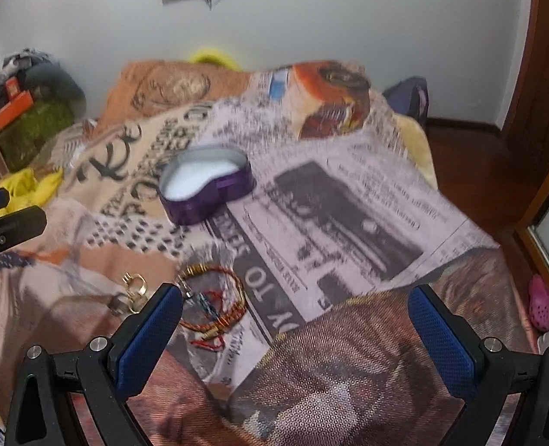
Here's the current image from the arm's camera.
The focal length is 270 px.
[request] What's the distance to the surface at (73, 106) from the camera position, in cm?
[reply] approx. 131.7cm
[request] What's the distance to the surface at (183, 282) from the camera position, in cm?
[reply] approx. 20.1cm
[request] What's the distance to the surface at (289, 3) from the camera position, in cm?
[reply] approx. 101.7cm
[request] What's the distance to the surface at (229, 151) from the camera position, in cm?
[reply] approx. 28.8cm
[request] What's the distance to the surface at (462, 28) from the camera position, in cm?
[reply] approx. 98.2cm
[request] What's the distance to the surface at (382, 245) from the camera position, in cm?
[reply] approx. 19.9cm
